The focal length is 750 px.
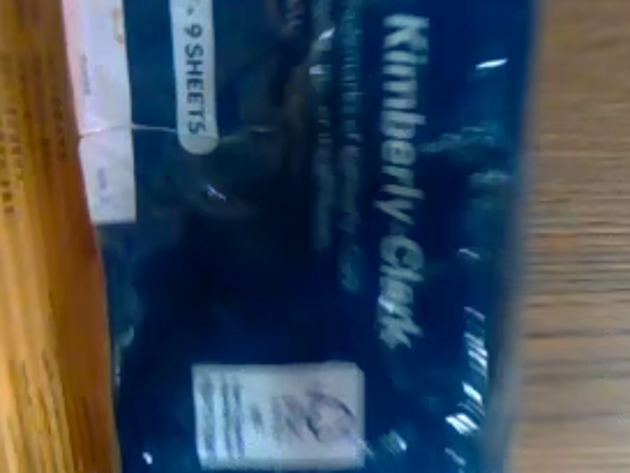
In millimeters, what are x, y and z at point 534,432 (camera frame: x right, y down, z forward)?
(54, 48, 175)

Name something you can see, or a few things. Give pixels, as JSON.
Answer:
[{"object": "tissue pack", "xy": [326, 273]}]

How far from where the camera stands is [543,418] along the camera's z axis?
17.4 centimetres

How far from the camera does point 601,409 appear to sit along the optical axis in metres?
0.172

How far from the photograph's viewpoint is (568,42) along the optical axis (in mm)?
158

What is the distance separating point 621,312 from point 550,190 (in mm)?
34

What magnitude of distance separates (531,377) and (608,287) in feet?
0.092

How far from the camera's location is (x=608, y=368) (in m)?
0.170

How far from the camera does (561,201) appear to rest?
16.4 cm

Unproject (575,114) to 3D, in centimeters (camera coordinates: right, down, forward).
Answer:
(5.7, -2.7, 16.0)

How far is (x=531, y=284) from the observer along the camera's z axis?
16.9 centimetres

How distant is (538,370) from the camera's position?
0.172 meters

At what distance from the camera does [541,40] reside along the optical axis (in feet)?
0.520
